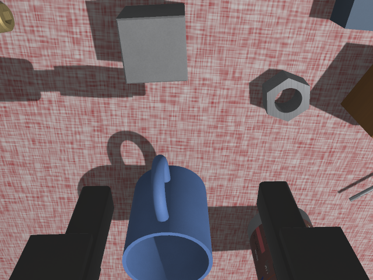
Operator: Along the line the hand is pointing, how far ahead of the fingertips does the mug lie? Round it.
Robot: 5 cm.
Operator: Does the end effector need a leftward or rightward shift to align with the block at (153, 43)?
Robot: Left.
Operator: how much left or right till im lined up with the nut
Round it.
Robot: Right 9 cm.
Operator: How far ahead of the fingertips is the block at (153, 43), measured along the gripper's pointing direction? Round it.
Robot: 8 cm.
